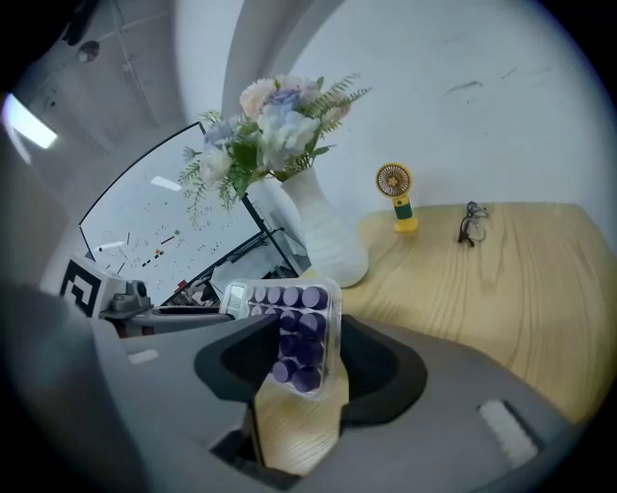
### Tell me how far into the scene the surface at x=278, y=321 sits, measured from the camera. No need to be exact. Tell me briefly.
4 inches, roughly.

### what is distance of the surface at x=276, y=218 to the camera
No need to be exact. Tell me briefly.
Maybe 42 inches.

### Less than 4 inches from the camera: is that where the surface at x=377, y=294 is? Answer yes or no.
no

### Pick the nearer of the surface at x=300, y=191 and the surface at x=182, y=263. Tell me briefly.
The surface at x=300, y=191 sits closer.

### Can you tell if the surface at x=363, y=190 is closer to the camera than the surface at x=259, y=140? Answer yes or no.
no

